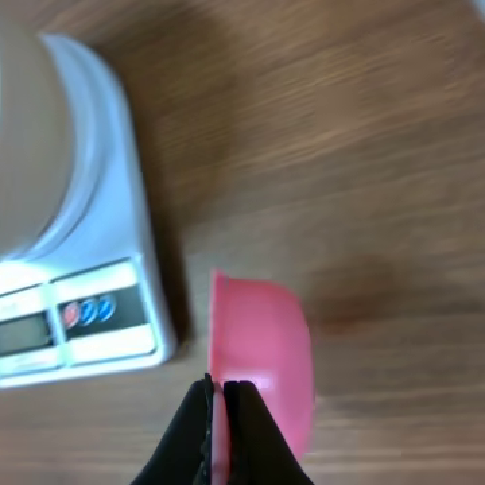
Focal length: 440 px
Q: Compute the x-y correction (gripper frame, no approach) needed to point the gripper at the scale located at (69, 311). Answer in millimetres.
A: left: 95 mm / down: 78 mm
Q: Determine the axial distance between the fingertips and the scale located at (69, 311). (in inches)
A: approximately 5.9 in
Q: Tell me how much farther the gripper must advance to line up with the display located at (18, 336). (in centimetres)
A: approximately 16.1 cm
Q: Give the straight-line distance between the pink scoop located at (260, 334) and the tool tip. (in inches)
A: approximately 1.8 in
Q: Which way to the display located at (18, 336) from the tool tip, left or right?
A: left
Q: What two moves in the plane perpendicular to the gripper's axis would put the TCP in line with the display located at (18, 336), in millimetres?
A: left: 136 mm / down: 104 mm
